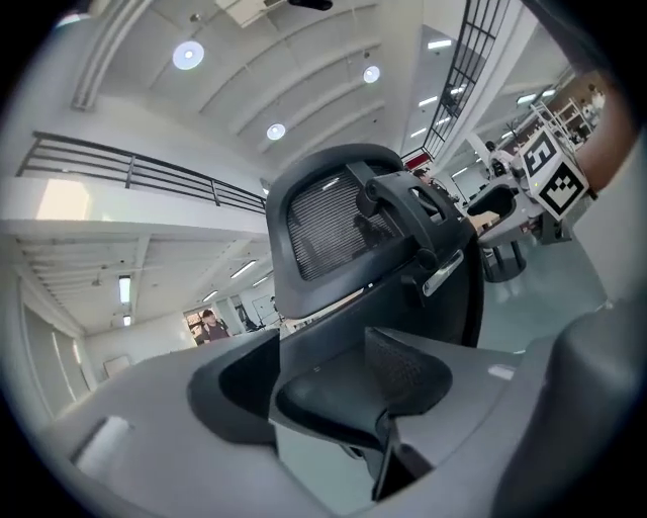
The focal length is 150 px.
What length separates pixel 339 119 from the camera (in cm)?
482.8

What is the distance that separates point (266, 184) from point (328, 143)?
344.2 cm

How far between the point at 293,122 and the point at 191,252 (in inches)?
201.57

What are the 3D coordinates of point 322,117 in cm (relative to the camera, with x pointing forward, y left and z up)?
(449.1, 0.2, 508.6)

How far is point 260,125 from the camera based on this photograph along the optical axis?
3745 millimetres

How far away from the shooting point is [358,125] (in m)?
5.433

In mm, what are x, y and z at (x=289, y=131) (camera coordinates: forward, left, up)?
(4475, 1189, 4440)

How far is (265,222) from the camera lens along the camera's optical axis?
300.9 centimetres

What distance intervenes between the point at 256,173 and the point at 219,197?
90.39 inches

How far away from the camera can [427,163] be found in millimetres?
4852

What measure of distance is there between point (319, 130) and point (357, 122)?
1802mm

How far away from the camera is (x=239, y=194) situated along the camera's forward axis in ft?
9.435

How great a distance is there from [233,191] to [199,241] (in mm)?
1262

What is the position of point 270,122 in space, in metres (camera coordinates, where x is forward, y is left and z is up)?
(3.824, 1.685, 4.255)

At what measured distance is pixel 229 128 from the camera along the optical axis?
10.647ft

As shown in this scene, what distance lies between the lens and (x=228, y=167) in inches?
121.16

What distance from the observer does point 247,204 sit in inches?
119.21
